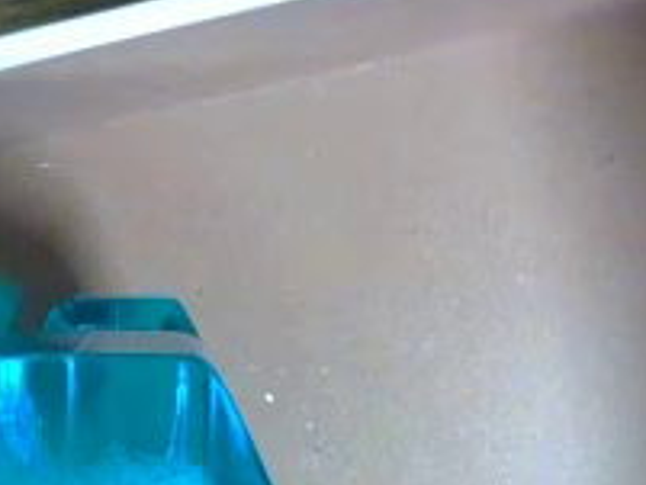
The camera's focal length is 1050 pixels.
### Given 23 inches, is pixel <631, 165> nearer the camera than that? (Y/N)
Y.

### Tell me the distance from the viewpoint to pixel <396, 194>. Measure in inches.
The camera is 9.0 inches from pixel <396, 194>.

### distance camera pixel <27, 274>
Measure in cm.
Around 21.6 centimeters.

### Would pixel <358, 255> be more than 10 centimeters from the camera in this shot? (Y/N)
Y.

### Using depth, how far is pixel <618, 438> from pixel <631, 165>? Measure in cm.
They're about 5.7 centimeters apart.

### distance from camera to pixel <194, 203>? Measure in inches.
It's roughly 8.7 inches from the lens.

